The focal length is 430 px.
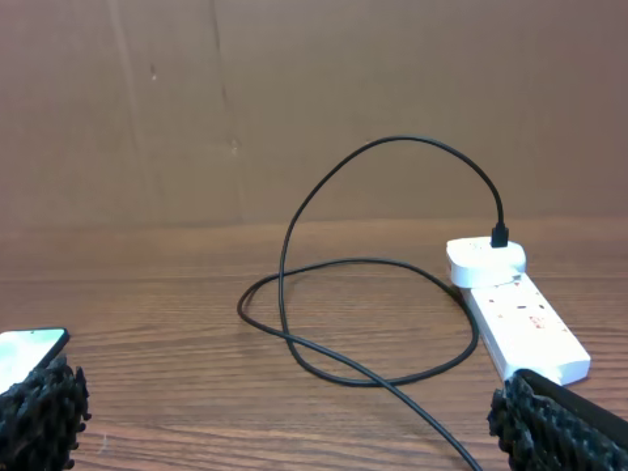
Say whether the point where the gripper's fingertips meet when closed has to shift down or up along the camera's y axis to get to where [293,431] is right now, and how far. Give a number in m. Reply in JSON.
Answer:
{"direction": "down", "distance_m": 0.105}

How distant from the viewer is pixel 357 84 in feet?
1.831

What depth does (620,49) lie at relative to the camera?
0.512 m

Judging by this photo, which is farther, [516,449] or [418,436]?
[418,436]

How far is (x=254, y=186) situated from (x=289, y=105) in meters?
0.129

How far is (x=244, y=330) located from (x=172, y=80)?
0.370 m

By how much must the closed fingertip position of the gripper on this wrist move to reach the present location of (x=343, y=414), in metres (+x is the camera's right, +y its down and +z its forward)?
(0.025, 0.098, 0.220)

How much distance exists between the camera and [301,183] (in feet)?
2.039

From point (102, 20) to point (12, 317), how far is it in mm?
394

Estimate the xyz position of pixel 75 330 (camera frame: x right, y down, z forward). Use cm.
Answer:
(-24.8, 9.9, 43.2)

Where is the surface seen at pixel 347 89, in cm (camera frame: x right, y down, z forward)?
(4.4, -19.3, 56.2)

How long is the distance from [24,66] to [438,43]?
571 mm

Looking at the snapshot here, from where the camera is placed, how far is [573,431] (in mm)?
75

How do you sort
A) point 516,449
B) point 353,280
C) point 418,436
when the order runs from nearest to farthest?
point 516,449 < point 418,436 < point 353,280

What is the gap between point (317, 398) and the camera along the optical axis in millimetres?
329

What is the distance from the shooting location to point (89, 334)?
1.388ft

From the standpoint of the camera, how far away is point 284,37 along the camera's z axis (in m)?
0.543

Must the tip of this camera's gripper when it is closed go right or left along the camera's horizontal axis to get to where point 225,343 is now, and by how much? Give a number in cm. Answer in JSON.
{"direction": "left", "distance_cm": 8.0}

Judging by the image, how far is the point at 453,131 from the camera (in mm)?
571

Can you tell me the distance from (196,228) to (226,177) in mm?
93

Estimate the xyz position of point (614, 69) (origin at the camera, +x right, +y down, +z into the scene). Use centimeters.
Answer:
(36.5, -20.1, 52.2)

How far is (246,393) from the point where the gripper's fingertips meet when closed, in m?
0.265

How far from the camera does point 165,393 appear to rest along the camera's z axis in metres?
0.344

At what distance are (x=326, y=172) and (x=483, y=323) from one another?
12.58 inches

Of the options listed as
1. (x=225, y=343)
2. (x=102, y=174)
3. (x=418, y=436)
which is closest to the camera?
(x=418, y=436)

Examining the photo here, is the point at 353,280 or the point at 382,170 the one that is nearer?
the point at 353,280
